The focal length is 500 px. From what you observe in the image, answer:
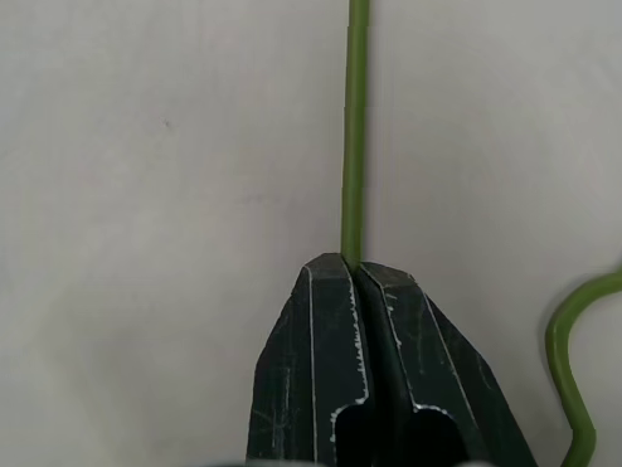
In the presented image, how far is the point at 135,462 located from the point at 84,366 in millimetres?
22

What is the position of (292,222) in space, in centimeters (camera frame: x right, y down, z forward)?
(-0.4, -0.3, 10.9)

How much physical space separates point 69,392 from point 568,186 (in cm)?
11.5

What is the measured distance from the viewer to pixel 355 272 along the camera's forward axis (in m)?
0.087

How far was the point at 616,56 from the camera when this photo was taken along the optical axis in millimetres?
117

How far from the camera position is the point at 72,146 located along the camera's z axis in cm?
11.4

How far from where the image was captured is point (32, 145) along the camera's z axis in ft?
0.375

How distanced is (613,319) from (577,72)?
5.7 centimetres

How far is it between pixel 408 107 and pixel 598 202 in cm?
4.7

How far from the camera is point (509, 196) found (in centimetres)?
10.9

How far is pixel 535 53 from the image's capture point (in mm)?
116

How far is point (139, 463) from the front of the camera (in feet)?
0.322

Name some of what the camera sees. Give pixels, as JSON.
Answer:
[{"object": "hanger", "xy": [355, 96]}]

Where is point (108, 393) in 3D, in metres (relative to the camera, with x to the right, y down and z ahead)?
(-0.041, 0.033, 0.101)

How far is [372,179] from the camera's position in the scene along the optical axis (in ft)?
0.356
